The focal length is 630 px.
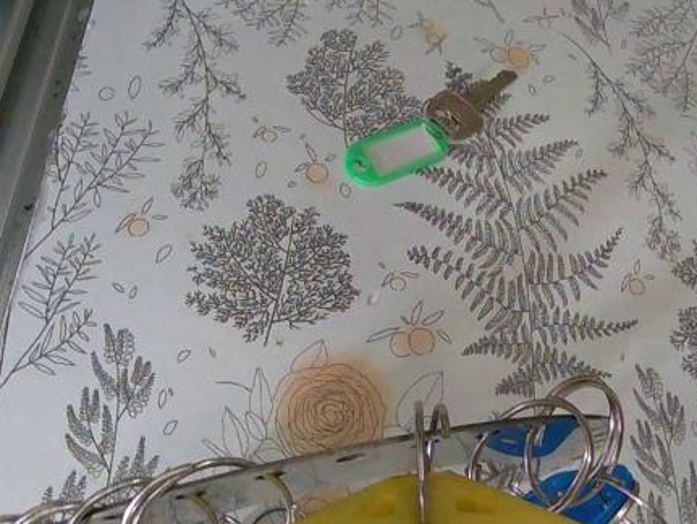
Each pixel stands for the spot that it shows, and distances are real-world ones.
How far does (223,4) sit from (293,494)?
0.214m

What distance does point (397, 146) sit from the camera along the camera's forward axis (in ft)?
0.897

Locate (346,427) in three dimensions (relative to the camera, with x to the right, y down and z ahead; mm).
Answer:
(0, 59, 224)

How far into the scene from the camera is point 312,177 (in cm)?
26.3

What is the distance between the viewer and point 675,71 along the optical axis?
12.38 inches

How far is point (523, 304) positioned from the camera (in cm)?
25.1

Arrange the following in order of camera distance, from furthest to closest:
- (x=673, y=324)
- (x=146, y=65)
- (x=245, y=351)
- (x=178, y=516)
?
(x=146, y=65) > (x=673, y=324) > (x=245, y=351) > (x=178, y=516)

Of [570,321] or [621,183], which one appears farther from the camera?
[621,183]

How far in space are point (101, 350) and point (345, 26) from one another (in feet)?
0.585

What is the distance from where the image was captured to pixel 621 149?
0.949ft

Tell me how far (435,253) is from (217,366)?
0.095 m

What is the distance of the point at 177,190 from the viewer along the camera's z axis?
254 mm

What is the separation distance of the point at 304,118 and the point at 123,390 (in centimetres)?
13.0

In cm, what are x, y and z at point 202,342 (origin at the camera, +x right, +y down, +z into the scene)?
(-5.1, 2.8, 23.1)

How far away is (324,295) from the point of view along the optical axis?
0.797 ft

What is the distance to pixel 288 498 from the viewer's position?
209 mm

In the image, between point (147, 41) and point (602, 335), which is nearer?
point (602, 335)

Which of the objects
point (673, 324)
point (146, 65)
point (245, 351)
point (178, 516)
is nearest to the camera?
point (178, 516)

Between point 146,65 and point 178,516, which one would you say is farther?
point 146,65

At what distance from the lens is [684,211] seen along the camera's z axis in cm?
27.9

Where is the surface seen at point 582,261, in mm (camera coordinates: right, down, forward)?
(100, 0, 262)

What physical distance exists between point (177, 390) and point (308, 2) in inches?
7.39

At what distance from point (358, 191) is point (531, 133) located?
3.51 inches
